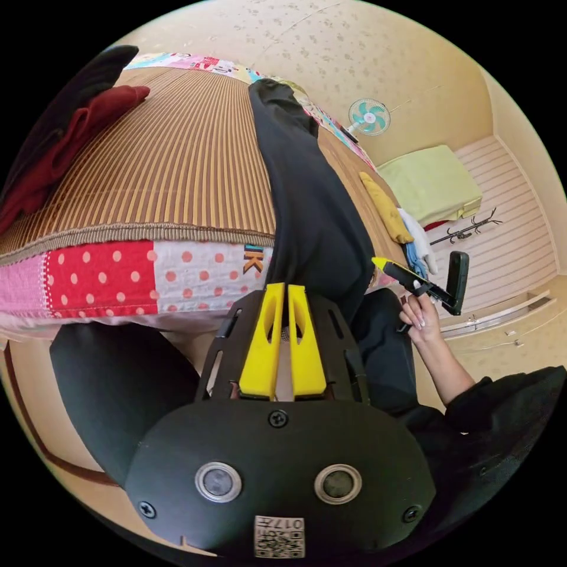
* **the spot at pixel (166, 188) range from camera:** 18 cm.
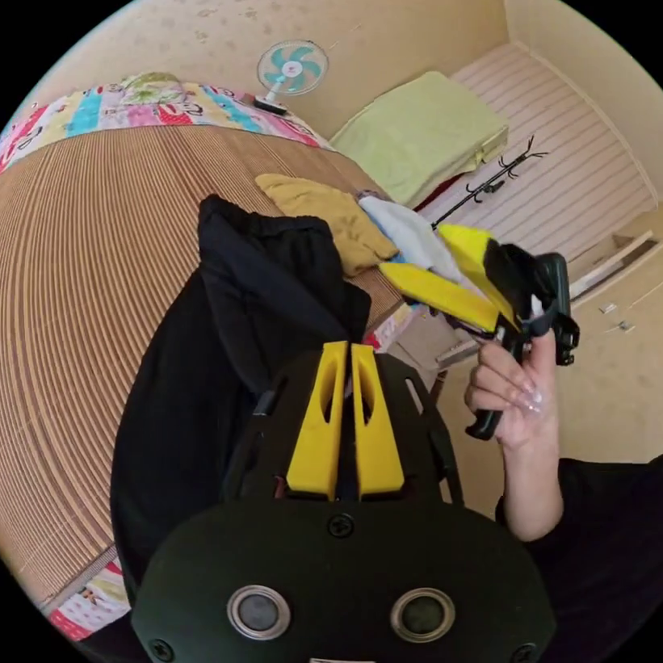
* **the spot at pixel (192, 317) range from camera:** 30 cm.
